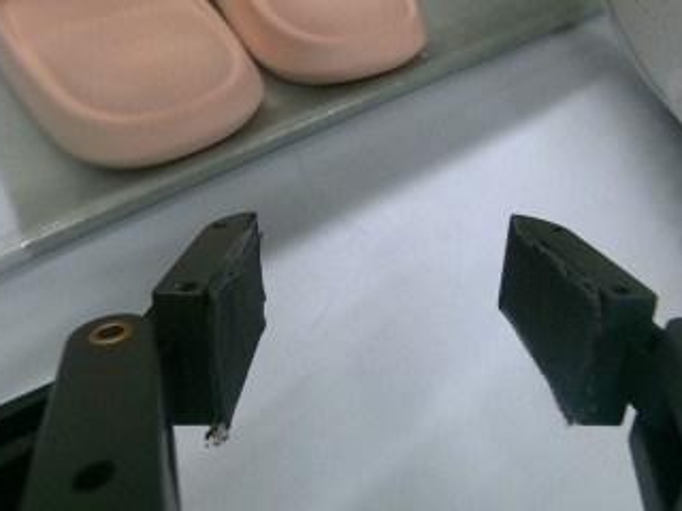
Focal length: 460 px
Judging by depth only, is the spot at pixel (x=374, y=84) nearer to the viewer than the spot at pixel (x=431, y=326)? Answer in JSON. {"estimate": false}
I'm wondering how far the slippers @ (x=135, y=73) is from the spot at pixel (x=431, y=326). Use m. Answer in JSON. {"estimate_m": 0.148}
How far are the spot at pixel (x=446, y=130) and the spot at pixel (x=608, y=299) from each other, in m? Answer in JSON. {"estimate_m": 0.161}
How far is it from the spot at pixel (x=418, y=64) over to the spot at pixel (x=374, y=84), in m? Answer in JSON. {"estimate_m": 0.030}
